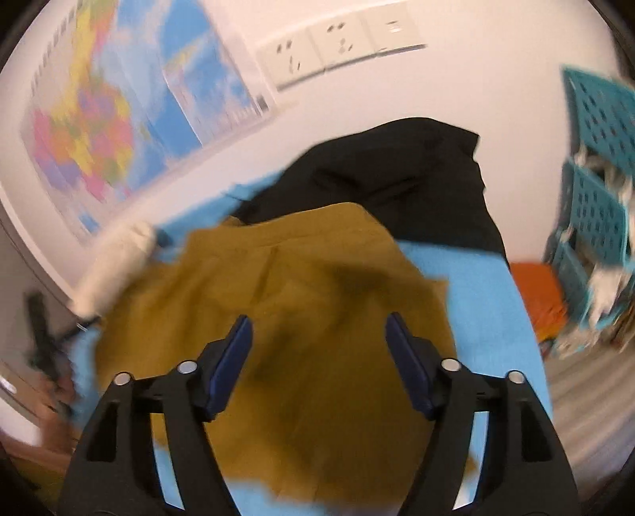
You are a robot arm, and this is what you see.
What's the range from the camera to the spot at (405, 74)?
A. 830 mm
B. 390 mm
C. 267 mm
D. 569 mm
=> C
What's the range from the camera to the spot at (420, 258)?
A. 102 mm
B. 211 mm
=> B
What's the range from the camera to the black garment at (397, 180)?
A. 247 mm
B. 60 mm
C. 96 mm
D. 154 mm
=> A
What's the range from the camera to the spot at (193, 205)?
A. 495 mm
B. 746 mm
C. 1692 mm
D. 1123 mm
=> A
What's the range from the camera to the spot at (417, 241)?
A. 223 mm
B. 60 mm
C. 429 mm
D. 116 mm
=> A
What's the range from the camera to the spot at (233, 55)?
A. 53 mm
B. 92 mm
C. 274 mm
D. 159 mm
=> C
